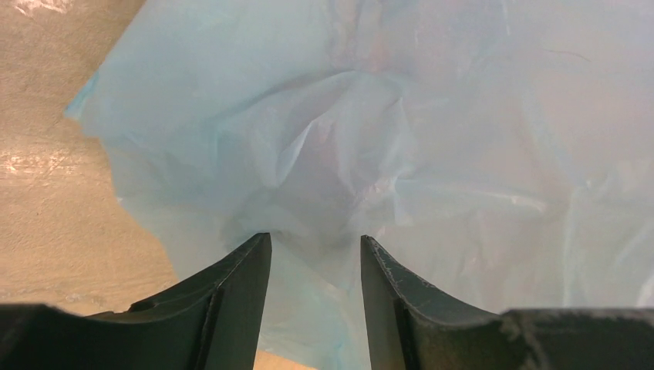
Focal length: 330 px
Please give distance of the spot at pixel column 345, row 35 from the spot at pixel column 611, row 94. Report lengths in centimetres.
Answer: 18.6 cm
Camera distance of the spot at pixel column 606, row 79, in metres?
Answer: 0.214 m
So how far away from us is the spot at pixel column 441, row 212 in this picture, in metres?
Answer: 0.205 m
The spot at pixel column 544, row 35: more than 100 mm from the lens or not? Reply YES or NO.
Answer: YES
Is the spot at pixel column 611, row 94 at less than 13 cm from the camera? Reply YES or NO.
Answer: NO
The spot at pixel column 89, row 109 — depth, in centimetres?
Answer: 14.5 cm
